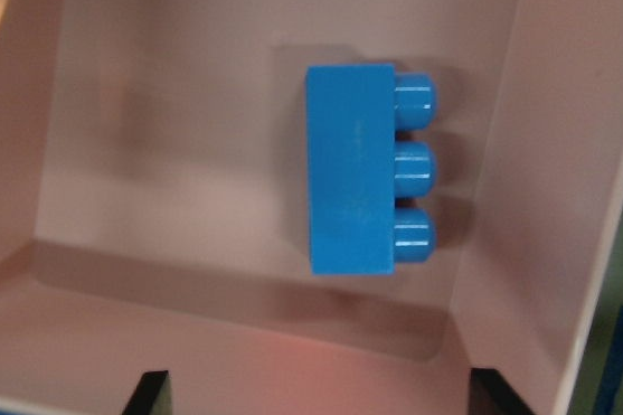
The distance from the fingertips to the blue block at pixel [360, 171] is 0.105 m.
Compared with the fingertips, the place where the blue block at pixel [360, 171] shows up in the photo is higher.
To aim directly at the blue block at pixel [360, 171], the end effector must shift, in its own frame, up.
